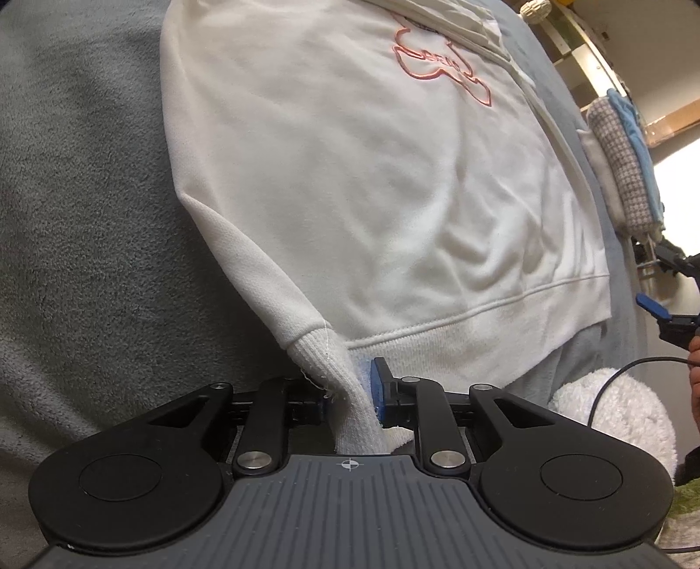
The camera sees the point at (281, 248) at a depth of fifteen centimetres.
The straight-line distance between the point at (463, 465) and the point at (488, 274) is eighteen centimetres.
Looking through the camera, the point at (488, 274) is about twenty-two centimetres away.
